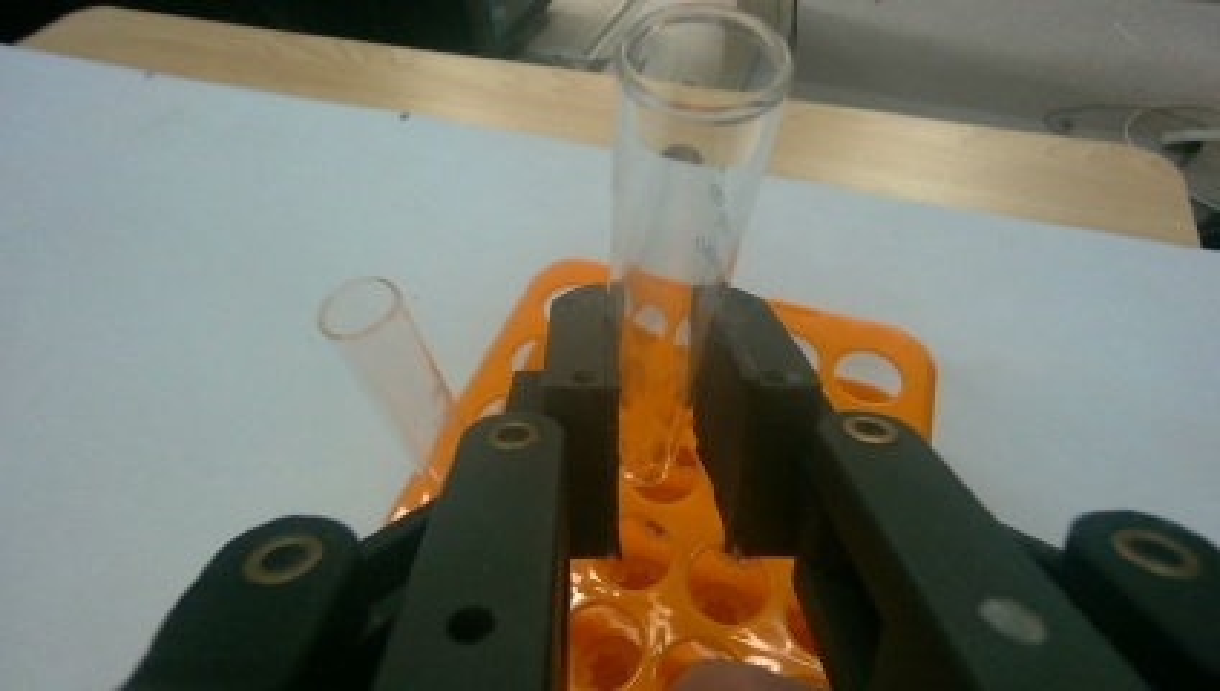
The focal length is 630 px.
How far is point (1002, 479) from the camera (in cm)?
20.4
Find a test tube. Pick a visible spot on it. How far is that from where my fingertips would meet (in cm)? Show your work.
Where the fingertips would meet: pixel (658, 381), depth ≈ 11.2 cm
Test tube: pixel (366, 323), depth ≈ 11.2 cm
Forward = object depth − fingertip depth = 11.2 − 11.2 = 0.0 cm
Right of the fingertips ≈ -5.2 cm
Down from the fingertips ≈ -1.0 cm
Straight-line distance = √(forward² + right² + down²) = √(0.0² + (-5.2)² + (-1.0)²) = 5.3 cm
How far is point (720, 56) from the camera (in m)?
0.065
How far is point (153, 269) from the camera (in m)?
0.293
